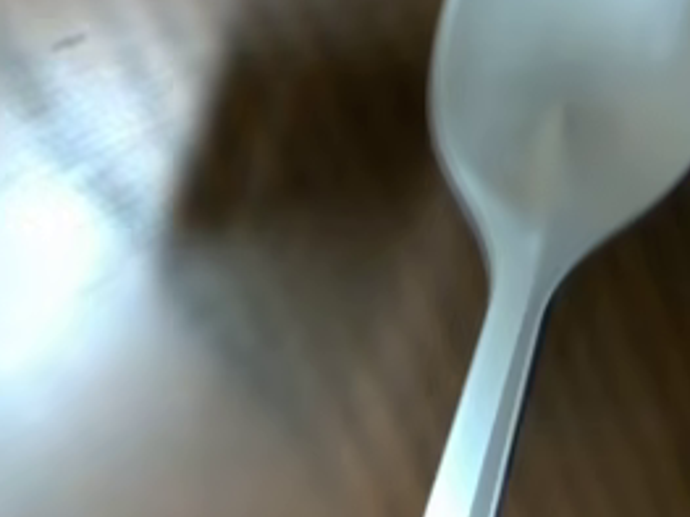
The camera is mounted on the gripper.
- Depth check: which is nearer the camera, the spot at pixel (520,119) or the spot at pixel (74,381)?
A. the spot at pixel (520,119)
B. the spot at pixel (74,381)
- A.
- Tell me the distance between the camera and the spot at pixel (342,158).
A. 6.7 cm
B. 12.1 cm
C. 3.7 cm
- B.
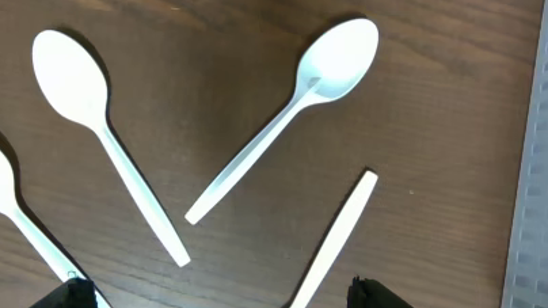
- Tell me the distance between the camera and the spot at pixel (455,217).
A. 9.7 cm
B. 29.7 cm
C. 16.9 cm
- B.
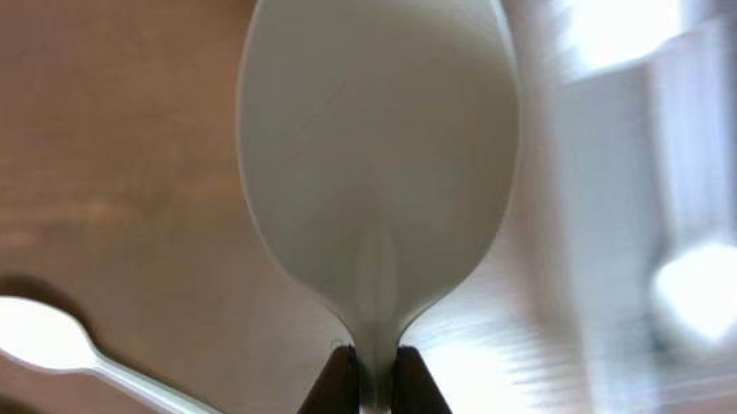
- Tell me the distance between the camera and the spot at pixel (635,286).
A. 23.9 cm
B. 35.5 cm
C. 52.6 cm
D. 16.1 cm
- A.
